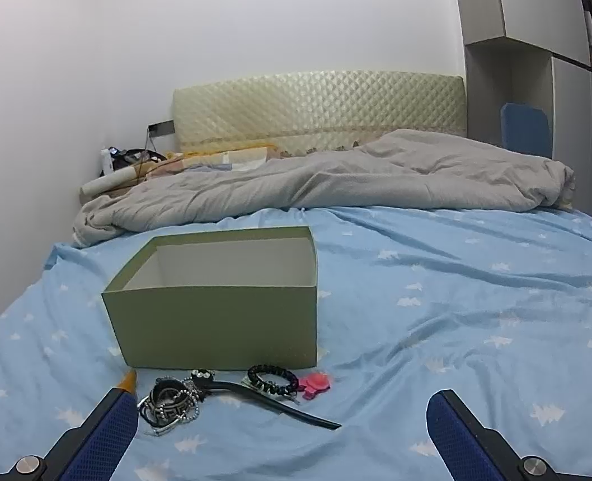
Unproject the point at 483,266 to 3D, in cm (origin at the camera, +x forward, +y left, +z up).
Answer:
(57.3, -34.9, -3.7)

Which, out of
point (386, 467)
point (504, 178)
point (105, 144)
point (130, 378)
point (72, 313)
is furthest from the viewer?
point (105, 144)

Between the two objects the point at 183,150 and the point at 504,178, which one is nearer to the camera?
the point at 504,178

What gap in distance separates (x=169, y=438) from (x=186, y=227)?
2.232 ft

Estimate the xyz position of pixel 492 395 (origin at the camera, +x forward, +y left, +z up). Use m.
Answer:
(0.286, -0.206, -0.150)

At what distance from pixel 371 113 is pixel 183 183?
3.927 feet

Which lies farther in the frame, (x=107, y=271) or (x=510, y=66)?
(x=510, y=66)

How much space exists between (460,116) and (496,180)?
3.852ft

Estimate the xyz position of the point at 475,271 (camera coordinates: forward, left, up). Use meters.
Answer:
(0.532, -0.307, -0.044)

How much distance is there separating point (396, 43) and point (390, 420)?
2165 mm

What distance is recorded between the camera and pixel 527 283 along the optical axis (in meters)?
0.49

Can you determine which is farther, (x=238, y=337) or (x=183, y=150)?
(x=183, y=150)

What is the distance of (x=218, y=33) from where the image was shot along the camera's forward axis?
1806 mm

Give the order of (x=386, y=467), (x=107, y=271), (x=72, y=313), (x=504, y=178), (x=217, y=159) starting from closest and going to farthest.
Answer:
(x=386, y=467)
(x=72, y=313)
(x=107, y=271)
(x=504, y=178)
(x=217, y=159)

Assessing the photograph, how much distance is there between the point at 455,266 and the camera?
0.55m

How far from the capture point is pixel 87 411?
0.30m

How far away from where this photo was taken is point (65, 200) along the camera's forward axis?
142.7 centimetres

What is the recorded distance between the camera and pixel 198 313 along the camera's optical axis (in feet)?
1.14

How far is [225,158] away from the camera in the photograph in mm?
1678

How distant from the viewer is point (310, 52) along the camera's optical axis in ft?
6.11

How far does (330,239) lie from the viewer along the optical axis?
707 millimetres

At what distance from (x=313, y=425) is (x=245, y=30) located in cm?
213.2

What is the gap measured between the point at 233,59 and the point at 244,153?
70.5 centimetres
